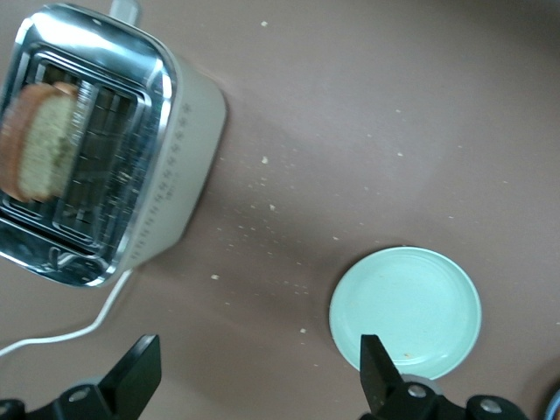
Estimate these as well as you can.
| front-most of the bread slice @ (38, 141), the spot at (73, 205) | bread slice @ (38, 141) |
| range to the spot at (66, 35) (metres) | 0.287 |
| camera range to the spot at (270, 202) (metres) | 0.477 |
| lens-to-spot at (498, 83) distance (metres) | 0.427 |
